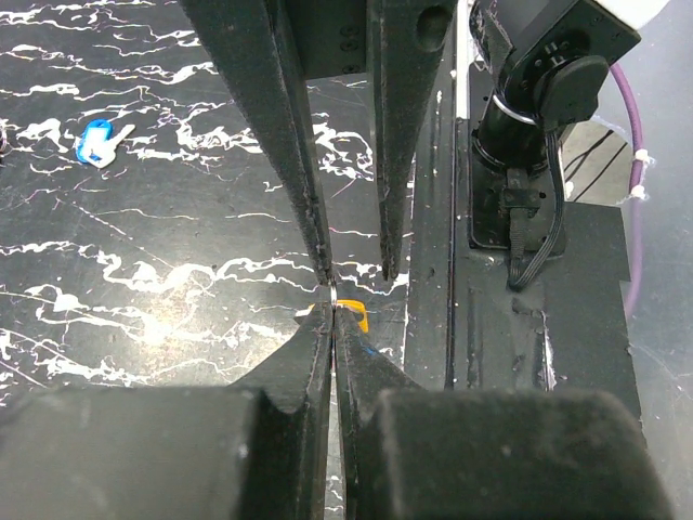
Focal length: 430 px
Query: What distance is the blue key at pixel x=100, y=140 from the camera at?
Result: 38.3 cm
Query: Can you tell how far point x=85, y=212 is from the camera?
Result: 35.2 cm
